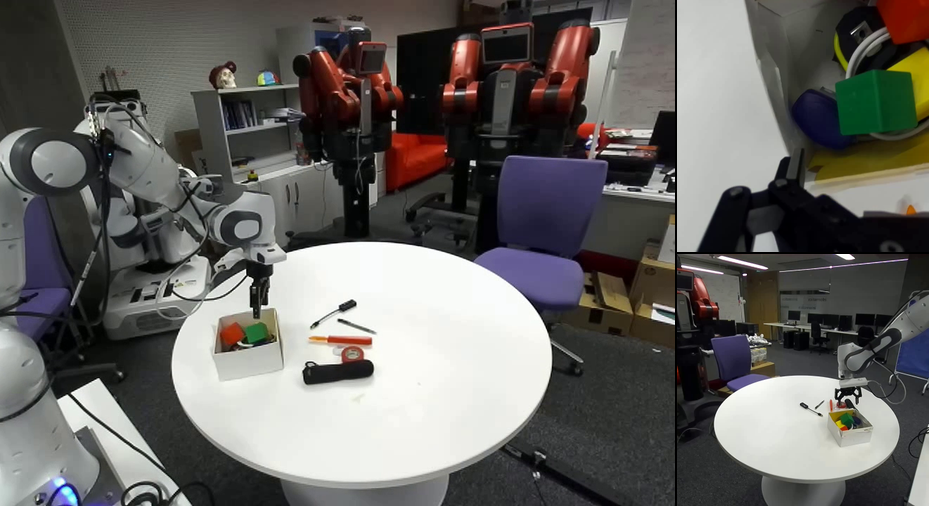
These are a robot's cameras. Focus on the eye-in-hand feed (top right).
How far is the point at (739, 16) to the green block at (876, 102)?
The direct distance between the point at (739, 16) and the green block at (876, 102) works out to 21 cm.
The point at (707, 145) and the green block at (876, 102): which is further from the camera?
Looking at the point at (707, 145) and the green block at (876, 102), the one further back is the point at (707, 145).
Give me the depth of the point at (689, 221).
The estimated depth of the point at (689, 221) from the camera is 40 cm.
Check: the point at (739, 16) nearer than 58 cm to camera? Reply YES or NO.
YES.
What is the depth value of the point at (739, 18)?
Along the camera's viewing axis, the point at (739, 18) is 31 cm out.
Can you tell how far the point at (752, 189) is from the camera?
The estimated depth of the point at (752, 189) from the camera is 36 cm.
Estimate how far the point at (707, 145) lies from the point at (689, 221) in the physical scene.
A string stretched from the point at (689, 221) to the point at (707, 145) would measure 14 cm.
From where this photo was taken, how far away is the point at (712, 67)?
Along the camera's viewing axis, the point at (712, 67) is 33 cm out.
